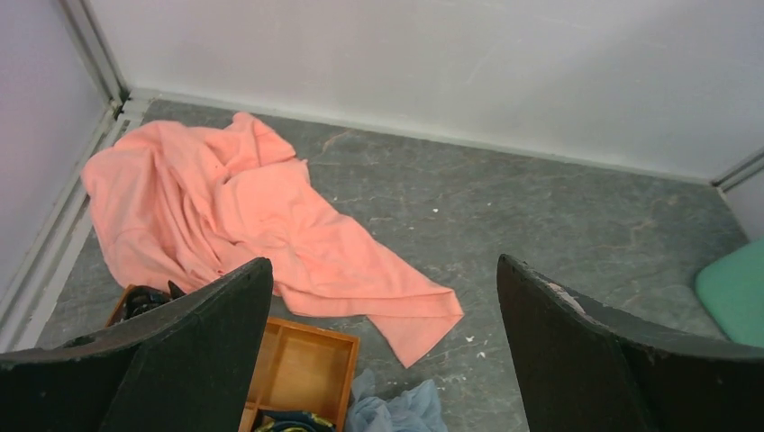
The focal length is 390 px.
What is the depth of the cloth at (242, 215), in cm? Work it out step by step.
True size ≈ 45.3 cm
Endpoints: (83, 170), (405, 263)
Apparent size = √((405 − 83)² + (263 − 170)²) = 335 px
Distance from the camera = focal length × true size ÷ apparent size = 390 × 45.3 ÷ 335 = 52.7 cm
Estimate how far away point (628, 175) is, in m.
0.77
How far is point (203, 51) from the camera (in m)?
0.58
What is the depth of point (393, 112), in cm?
68.2
